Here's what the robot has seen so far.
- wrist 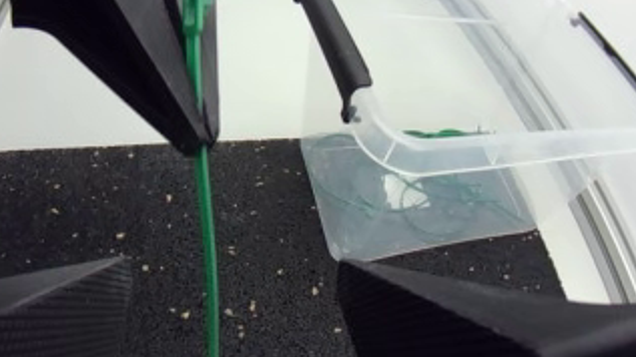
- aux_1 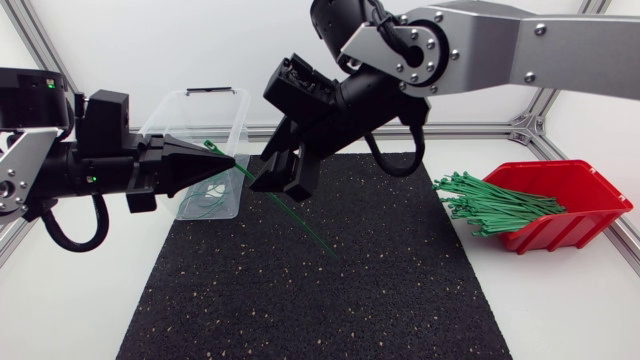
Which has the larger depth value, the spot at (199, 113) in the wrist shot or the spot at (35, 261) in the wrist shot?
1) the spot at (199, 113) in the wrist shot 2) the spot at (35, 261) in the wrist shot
2
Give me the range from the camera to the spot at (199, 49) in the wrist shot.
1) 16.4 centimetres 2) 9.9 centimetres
2
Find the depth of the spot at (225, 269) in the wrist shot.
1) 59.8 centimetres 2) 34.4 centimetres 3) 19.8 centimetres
2
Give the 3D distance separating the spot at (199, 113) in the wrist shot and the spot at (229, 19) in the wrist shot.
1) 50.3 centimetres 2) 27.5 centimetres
1
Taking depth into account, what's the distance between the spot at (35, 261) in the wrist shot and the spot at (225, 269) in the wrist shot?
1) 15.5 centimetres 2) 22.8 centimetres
1
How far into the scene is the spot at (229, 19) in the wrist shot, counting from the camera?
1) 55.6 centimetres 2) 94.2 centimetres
1
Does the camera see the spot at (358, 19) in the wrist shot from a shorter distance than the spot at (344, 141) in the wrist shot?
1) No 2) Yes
1
